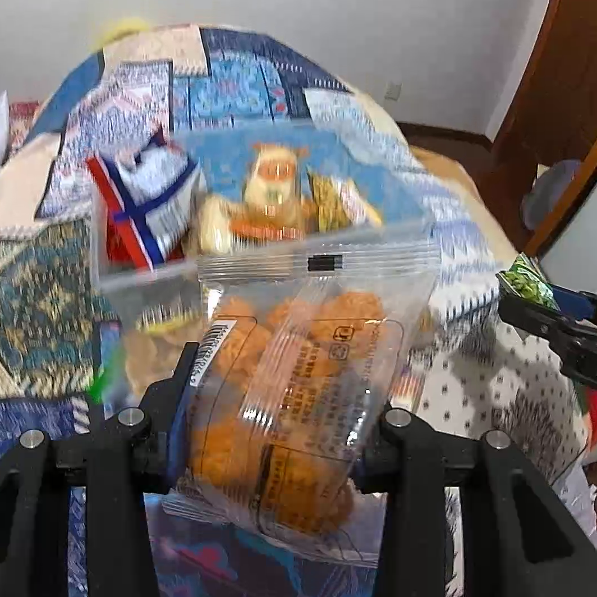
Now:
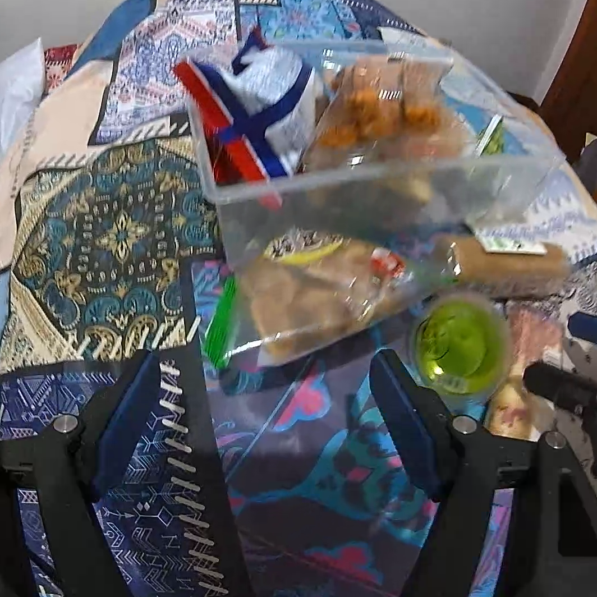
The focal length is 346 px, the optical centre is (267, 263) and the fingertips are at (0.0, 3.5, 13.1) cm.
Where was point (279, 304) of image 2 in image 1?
[145, 363]
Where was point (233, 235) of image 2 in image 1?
[120, 309]
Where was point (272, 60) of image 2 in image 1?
[161, 160]
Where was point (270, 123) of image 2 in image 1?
[149, 213]
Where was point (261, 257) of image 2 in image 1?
[135, 329]
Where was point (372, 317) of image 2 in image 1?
[205, 377]
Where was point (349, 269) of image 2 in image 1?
[195, 338]
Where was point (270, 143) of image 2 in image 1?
[149, 228]
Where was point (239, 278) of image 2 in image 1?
[120, 343]
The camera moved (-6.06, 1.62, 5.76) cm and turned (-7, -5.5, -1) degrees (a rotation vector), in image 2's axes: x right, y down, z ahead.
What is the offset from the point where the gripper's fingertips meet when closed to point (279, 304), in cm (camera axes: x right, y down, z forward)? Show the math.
In image 1: (145, 363)
Lens distortion: too large to triangulate
Depth ≈ 14.0 cm
Right of the camera = (x - centre x) × depth / focal length = (279 - 267) × 14.0 / 346 = 0.5 cm
Down from the camera = (y - centre y) × depth / focal length = (304 - 263) × 14.0 / 346 = 1.7 cm
From the fingertips = (right, down, depth) - fingertips = (0.5, 1.7, 14.0) - (0.0, 3.5, 13.1) = (0.5, -1.8, 0.9) cm
Is that point where the fingertips would close? maybe
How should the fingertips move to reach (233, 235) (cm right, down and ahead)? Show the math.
In image 1: (120, 309)
Lens distortion: too large to triangulate
Depth ≈ 16.8 cm
Right of the camera = (x - centre x) × depth / focal length = (233 - 267) × 16.8 / 346 = -1.7 cm
Down from the camera = (y - centre y) × depth / focal length = (235 - 263) × 16.8 / 346 = -1.4 cm
From the fingertips = (right, down, depth) - fingertips = (-1.7, -1.4, 16.8) - (0.0, 3.5, 13.1) = (-1.7, -4.9, 3.7) cm
Is that point where the fingertips would close? no
